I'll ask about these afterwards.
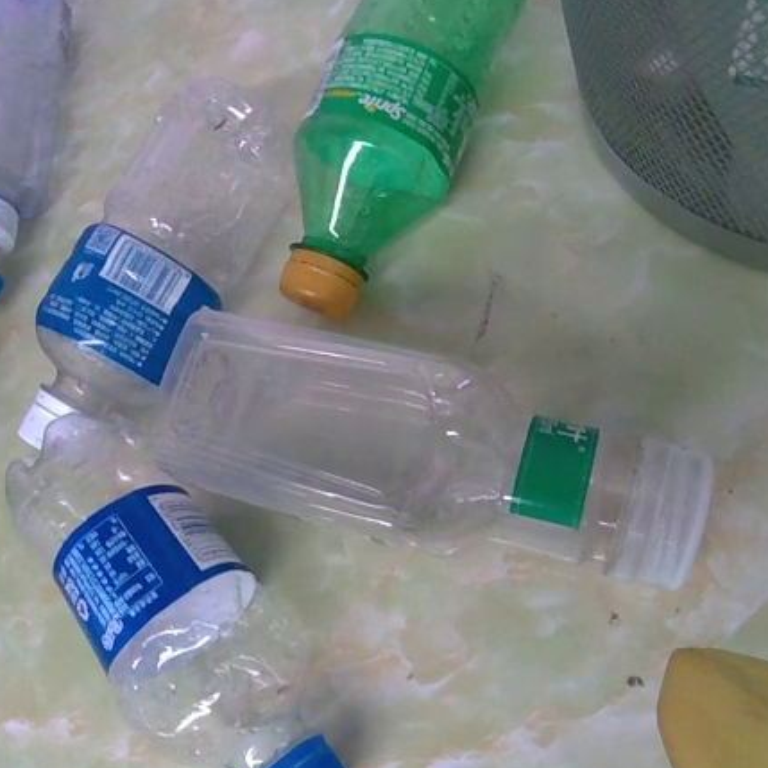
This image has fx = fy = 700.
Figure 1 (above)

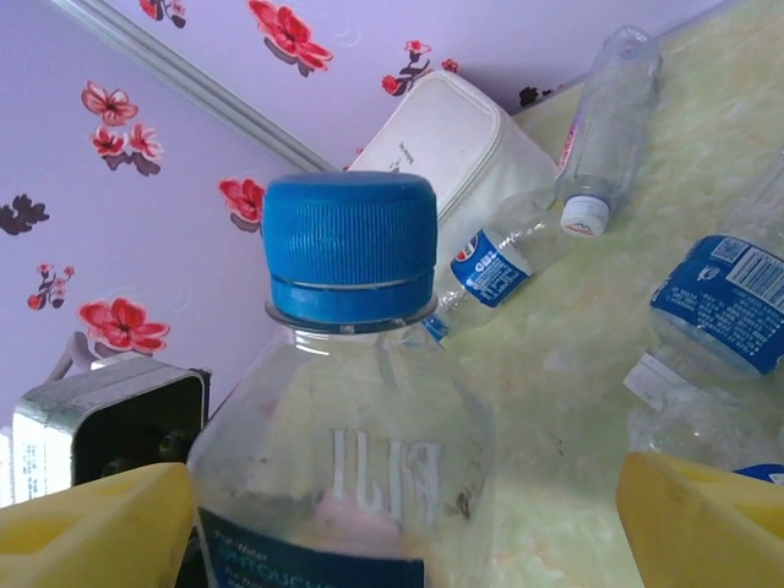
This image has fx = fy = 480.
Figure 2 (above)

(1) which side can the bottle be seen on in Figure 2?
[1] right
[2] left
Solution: [1] right
